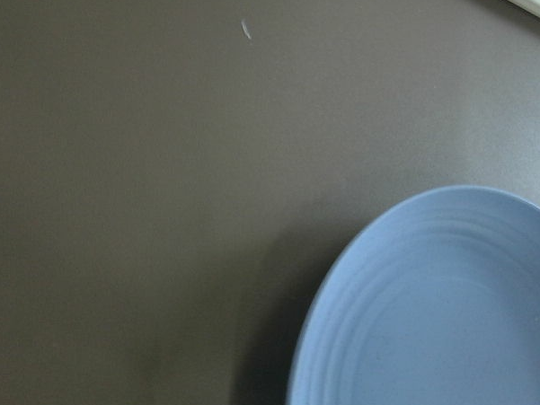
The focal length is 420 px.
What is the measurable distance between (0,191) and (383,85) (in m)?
0.207

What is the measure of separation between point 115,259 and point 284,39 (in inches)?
5.81

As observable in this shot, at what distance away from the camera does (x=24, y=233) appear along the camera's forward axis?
168 mm

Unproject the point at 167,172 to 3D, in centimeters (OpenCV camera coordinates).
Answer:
(-4.8, -1.4, 19.4)

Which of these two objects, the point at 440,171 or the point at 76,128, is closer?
the point at 76,128

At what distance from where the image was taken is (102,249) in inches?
6.97

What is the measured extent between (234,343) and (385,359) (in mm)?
80

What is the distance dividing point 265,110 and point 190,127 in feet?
0.138

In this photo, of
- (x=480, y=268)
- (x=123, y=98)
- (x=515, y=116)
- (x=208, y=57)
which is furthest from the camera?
(x=515, y=116)

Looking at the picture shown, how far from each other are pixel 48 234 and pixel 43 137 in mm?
42

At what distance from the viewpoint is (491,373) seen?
0.762ft

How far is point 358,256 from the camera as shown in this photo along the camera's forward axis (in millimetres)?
205

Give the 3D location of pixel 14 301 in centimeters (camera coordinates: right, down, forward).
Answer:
(-9.9, 3.8, 16.2)

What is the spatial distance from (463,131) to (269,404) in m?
0.201

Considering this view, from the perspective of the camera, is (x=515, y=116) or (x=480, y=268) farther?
(x=515, y=116)

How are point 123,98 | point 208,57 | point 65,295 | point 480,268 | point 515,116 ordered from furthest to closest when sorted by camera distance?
point 515,116 → point 480,268 → point 208,57 → point 123,98 → point 65,295

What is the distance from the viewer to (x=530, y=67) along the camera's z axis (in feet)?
1.007

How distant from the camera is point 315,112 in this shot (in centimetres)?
23.1

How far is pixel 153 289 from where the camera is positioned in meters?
0.181

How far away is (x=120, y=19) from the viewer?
202 millimetres

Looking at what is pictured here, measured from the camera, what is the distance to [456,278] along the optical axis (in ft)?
0.778

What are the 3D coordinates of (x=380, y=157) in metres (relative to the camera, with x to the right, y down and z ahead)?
(0.063, -0.026, 0.241)

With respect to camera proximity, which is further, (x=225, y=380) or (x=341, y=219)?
(x=341, y=219)
